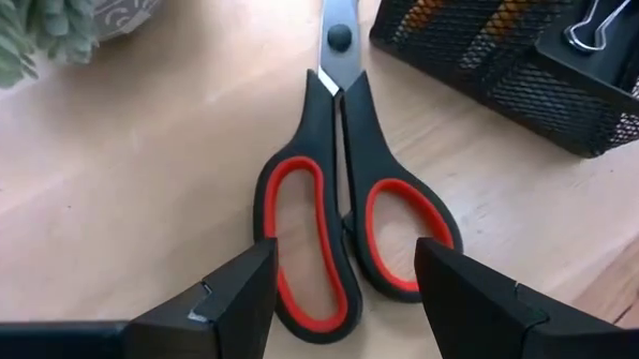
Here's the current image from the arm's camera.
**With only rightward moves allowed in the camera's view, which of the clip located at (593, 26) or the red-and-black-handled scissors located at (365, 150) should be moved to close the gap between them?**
the red-and-black-handled scissors

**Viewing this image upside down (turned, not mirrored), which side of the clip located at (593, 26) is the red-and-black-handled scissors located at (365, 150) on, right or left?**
right

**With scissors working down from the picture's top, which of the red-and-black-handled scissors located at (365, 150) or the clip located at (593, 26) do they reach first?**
the clip

